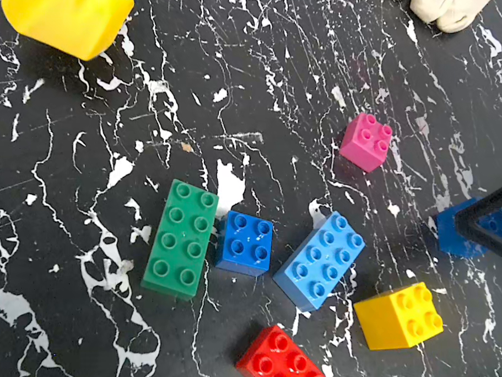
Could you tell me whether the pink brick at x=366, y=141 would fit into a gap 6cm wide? yes
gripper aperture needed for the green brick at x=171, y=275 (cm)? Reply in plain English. Width-wise, the green brick at x=171, y=275 comes in at 3.1cm.
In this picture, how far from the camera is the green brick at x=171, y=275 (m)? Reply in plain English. The distance between the lens and the green brick at x=171, y=275 is 0.212m.
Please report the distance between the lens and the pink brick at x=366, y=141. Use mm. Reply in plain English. From the viewpoint of this photo, the pink brick at x=366, y=141 is 289mm away.
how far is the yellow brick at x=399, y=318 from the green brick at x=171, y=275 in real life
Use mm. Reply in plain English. Going straight from the green brick at x=171, y=275 to the yellow brick at x=399, y=318 covers 145mm.
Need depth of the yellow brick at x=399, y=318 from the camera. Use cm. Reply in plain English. In this image, the depth of the yellow brick at x=399, y=318 is roughly 23.3cm.
